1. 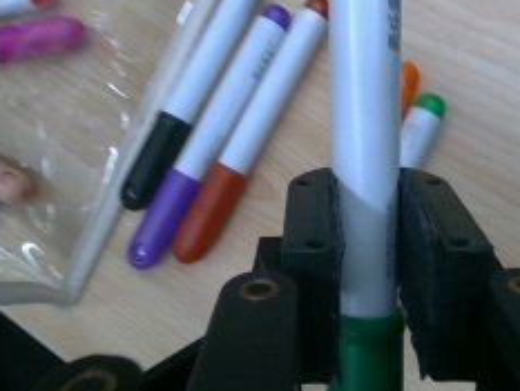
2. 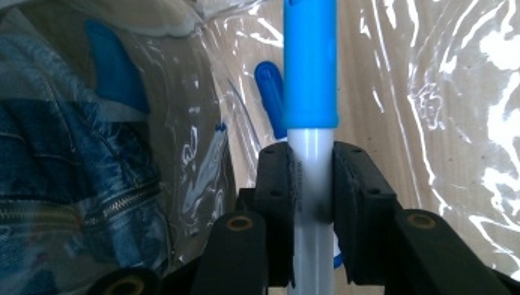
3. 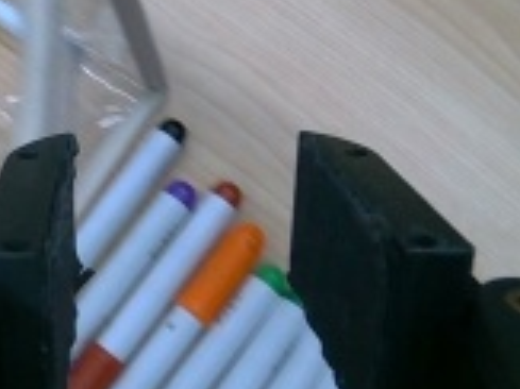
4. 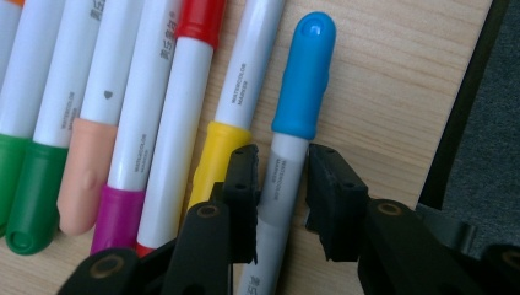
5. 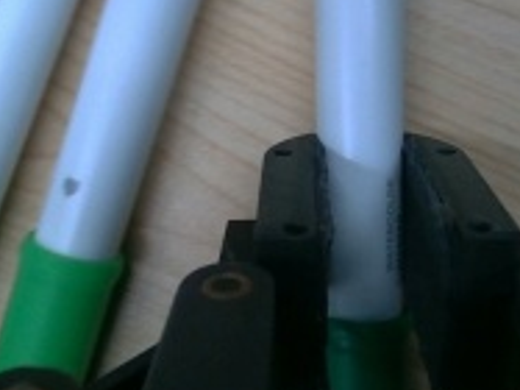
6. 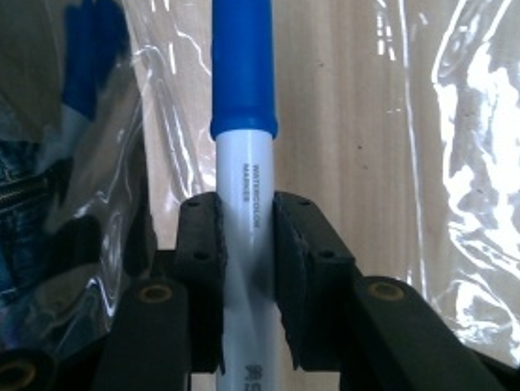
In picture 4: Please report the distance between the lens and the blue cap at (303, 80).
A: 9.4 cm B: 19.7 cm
A
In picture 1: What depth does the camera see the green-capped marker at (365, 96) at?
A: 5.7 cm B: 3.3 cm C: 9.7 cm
C
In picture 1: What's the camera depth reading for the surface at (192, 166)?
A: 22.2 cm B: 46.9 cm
A
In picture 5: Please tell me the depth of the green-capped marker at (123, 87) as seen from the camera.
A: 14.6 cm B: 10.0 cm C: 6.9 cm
B
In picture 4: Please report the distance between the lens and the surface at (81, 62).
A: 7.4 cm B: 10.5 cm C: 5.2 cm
B
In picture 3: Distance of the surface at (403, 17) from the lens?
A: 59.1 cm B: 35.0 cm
B
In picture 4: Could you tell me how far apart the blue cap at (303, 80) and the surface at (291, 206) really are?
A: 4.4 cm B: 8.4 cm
A
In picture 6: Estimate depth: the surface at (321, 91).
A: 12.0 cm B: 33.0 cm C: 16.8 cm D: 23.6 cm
C
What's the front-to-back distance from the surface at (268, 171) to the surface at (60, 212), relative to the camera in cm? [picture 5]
2.3 cm
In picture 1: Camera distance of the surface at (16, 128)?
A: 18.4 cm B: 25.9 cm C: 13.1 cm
B
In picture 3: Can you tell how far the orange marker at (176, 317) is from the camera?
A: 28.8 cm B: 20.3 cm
A
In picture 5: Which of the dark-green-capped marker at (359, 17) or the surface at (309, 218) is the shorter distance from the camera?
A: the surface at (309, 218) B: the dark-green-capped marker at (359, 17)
A
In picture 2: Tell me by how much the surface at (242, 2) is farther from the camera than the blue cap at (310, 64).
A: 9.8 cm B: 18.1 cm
A
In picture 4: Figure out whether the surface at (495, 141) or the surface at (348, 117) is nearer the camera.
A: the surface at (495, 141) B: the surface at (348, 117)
B
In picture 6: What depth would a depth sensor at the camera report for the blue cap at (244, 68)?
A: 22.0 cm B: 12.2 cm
B
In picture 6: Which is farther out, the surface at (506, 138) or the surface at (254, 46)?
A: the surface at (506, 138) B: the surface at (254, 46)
A
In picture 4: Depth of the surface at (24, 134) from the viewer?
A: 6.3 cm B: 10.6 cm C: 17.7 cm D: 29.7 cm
B
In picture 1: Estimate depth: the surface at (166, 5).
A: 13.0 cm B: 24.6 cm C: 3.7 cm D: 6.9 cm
B
